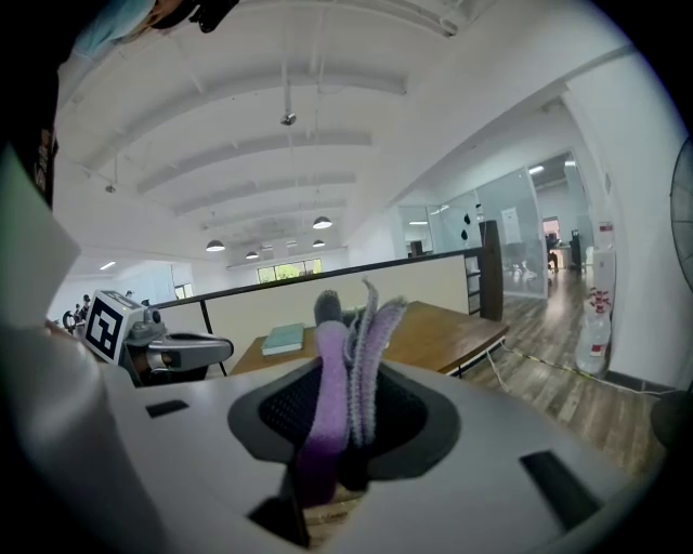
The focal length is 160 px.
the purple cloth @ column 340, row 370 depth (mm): 84
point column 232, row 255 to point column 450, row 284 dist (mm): 6867
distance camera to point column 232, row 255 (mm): 5470
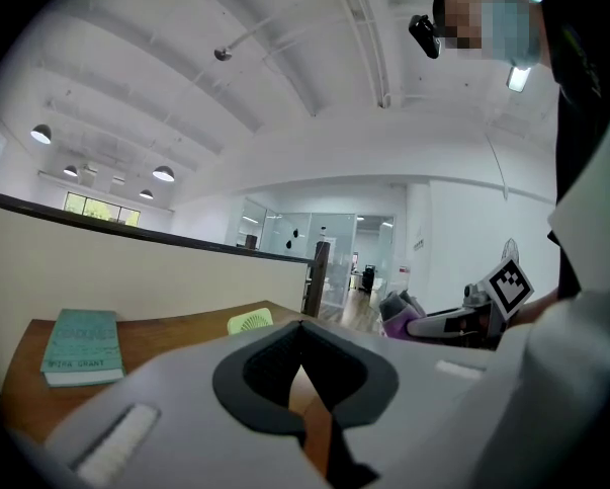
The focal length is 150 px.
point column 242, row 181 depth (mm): 2985
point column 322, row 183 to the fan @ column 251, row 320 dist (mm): 2288
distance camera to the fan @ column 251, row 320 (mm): 296
